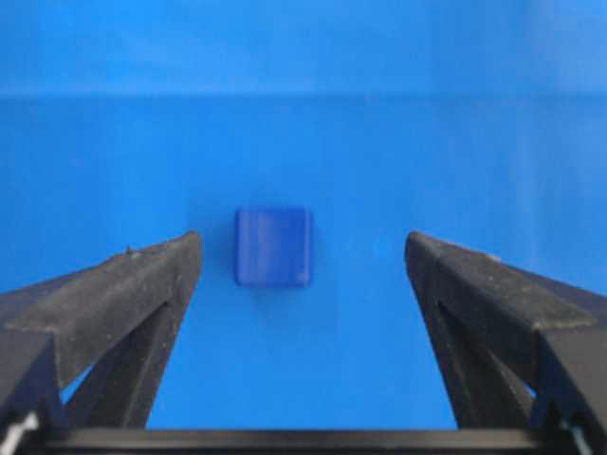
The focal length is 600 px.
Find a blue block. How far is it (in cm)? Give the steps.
Position in the image: (273, 245)
Opposite edges: (273, 208), (273, 287)
Apparent size = 287 - 208 = 79 px
Physical size ~ 3.9 cm
Distance from the camera = focal length * physical size / apparent size = 600 * 3.9 / 79 = 29.6 cm
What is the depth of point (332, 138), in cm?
34.3
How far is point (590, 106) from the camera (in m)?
0.342
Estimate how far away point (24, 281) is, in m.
0.338
